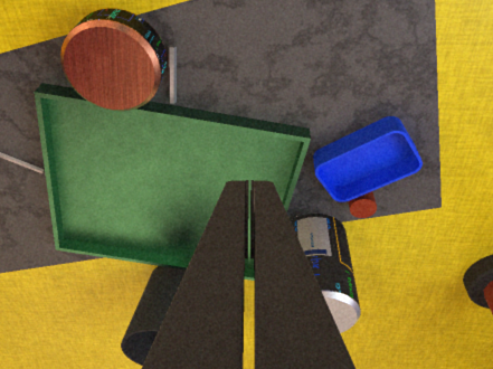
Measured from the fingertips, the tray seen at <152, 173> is 34.2cm away.
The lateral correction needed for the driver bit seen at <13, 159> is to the left.
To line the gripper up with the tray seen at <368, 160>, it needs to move 12.3cm to the right.
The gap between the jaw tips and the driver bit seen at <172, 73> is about 26.8cm.
